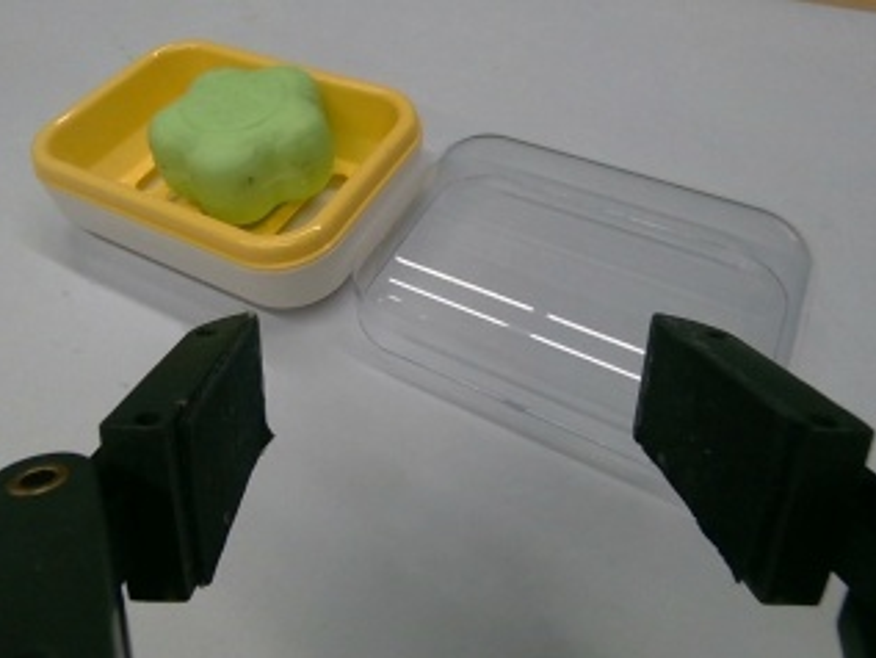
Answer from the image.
1. How wide is the green soap at (241, 139) from the gripper's point of view?
6.3 centimeters
